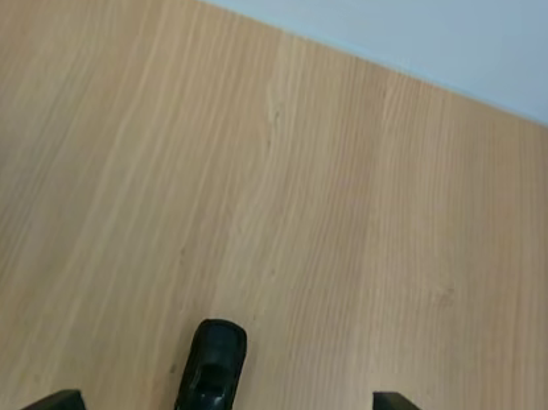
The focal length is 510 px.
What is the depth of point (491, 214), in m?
0.357
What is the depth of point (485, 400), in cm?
30.9
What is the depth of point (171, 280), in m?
0.282
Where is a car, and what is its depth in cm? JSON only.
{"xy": [207, 388], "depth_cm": 24.8}
